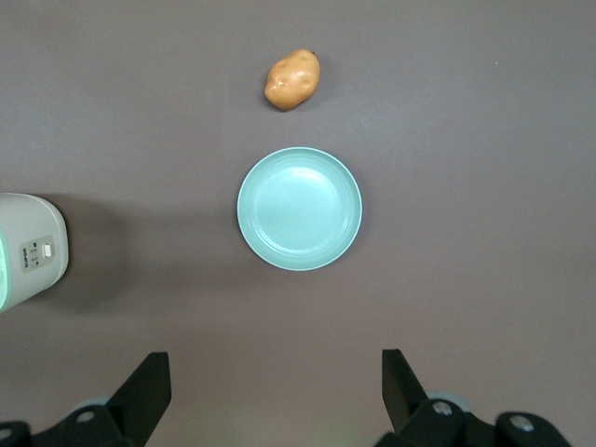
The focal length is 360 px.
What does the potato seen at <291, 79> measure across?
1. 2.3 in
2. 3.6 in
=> 2
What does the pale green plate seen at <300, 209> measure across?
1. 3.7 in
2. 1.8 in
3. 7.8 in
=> 3
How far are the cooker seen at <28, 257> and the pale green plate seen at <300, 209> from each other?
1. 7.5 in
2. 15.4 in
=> 2
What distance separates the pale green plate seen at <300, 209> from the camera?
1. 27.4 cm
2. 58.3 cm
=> 2
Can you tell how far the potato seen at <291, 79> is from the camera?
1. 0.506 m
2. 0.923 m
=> 1
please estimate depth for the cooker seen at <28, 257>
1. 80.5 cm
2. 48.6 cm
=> 2
